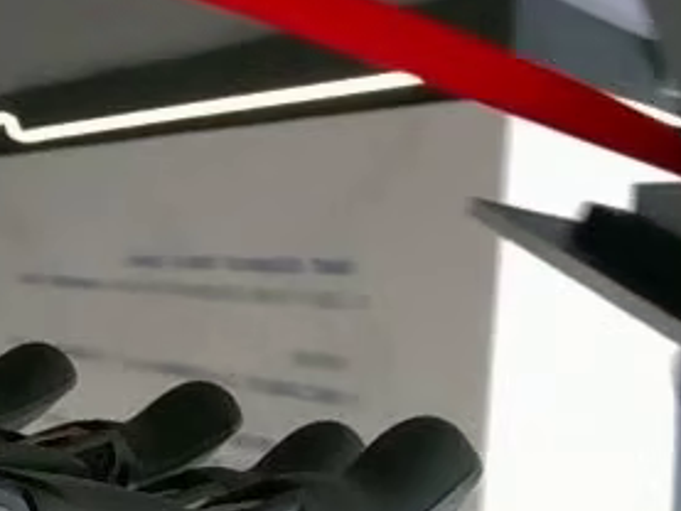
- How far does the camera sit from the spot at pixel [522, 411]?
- 2.91 meters
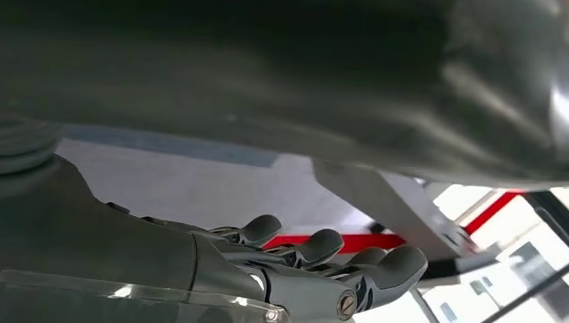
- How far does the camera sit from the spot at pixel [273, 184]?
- 2.19 meters
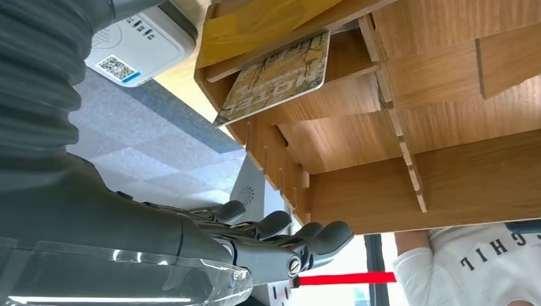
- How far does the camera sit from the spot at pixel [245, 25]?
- 0.17 meters
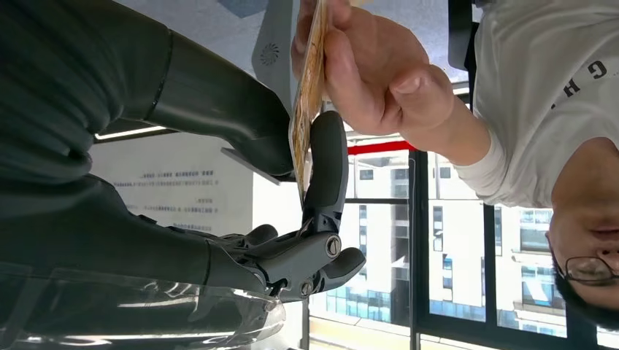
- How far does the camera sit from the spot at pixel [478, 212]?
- 3.12 meters
